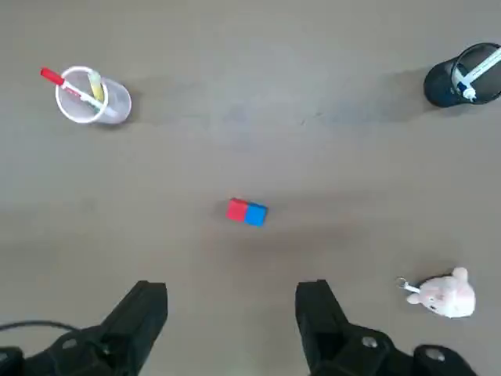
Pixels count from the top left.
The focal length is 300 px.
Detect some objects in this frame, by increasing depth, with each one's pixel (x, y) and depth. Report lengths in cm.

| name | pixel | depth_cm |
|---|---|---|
| red marker | [46, 73] | 44.7 |
| black mesh pen holder | [473, 77] | 47.8 |
| yellow and white marker | [94, 77] | 48.4 |
| white plush toy keychain | [452, 296] | 55.2 |
| red and blue block | [239, 210] | 57.7 |

